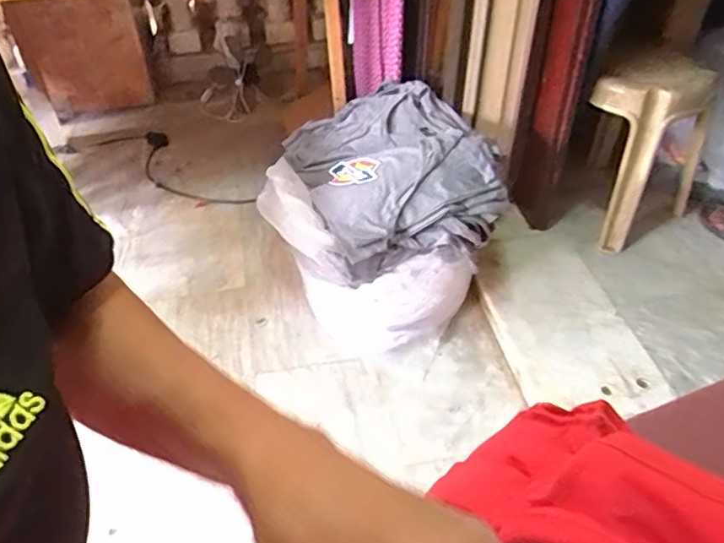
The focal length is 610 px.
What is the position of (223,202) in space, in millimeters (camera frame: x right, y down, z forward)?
(-442, -220, 1941)

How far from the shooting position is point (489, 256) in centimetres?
169.2

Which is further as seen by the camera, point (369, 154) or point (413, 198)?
point (369, 154)

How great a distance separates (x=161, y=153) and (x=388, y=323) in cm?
123.4

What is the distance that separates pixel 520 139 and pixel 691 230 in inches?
25.93

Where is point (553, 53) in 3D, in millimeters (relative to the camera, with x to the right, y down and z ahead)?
(421, -481, 1373)

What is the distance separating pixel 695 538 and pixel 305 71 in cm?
224.5

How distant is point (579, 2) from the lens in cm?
128.3

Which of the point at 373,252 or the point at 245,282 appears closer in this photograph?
the point at 373,252

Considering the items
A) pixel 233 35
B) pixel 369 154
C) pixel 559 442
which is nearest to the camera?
pixel 559 442

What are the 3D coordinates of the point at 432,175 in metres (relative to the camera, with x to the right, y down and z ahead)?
(0.151, -0.207, 1.327)

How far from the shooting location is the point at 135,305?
1.111 ft

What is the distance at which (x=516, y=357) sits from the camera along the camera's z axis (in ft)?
4.931

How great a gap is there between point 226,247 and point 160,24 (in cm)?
118.4

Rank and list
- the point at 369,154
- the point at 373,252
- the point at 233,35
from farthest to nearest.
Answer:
the point at 233,35, the point at 369,154, the point at 373,252

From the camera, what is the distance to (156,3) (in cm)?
241.9

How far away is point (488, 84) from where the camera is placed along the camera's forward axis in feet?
4.851

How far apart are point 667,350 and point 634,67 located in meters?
0.743

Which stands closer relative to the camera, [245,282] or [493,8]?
[493,8]

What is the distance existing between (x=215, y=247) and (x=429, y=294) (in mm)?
709

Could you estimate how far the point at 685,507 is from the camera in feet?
0.825

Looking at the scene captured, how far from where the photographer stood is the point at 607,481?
0.270m

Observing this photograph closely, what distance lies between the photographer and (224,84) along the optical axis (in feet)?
7.775
